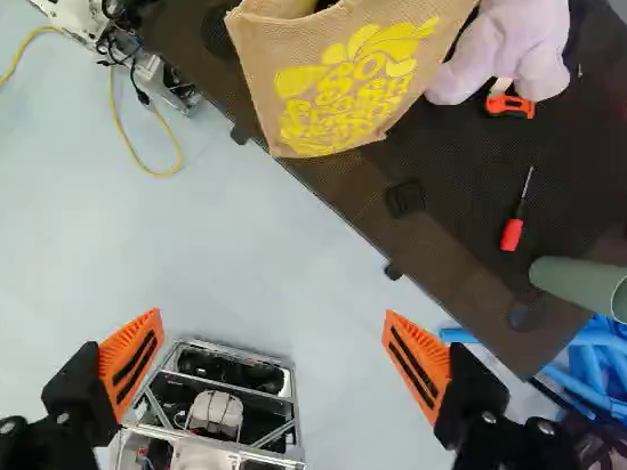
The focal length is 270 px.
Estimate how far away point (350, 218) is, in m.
0.561
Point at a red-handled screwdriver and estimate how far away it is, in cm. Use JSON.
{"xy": [512, 229], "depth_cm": 53.4}
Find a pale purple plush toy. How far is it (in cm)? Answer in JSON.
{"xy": [515, 40], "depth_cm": 38.7}
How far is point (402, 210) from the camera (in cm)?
55.1
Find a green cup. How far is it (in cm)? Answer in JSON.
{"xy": [573, 285], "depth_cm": 47.7}
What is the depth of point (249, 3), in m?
0.211
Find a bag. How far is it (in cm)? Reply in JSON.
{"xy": [335, 74], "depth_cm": 27.9}
